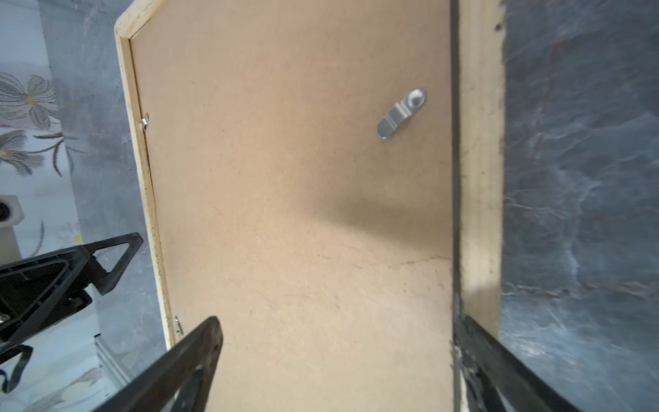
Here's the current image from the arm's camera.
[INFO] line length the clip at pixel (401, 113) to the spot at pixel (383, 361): 13.1 cm
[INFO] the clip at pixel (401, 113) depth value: 11.4 cm
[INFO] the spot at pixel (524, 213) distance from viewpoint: 10.1 cm
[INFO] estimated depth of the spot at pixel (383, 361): 13.8 cm
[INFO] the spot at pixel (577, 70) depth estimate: 8.7 cm
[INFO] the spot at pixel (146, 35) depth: 24.2 cm
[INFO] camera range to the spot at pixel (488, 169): 9.7 cm
